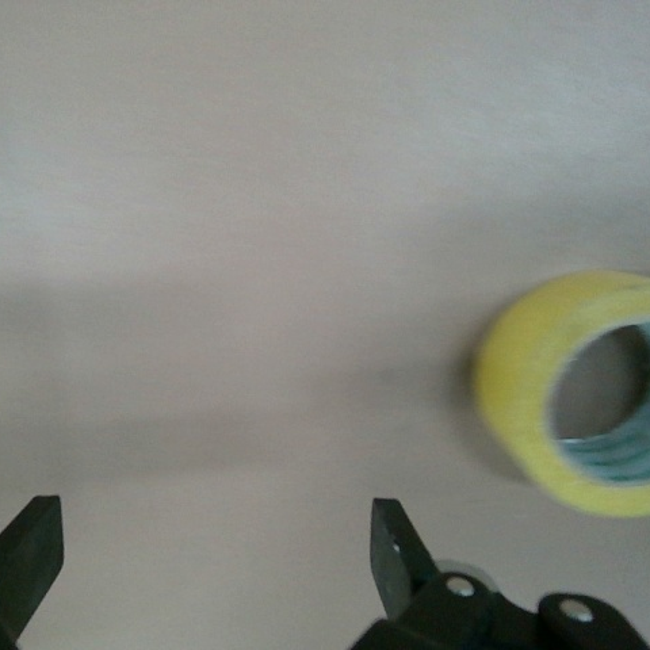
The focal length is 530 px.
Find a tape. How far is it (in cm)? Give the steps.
Pixel: (619, 473)
Opposite edges: (576, 274), (576, 505)
Size in the image = 505 - 274 = 231 px
Physical size ≈ 10.9 cm
Depth = focal length * physical size / size in the image = 530 * 10.9 / 231 = 25.0 cm
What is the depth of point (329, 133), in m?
0.262
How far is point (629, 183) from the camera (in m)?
0.254
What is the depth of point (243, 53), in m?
0.258
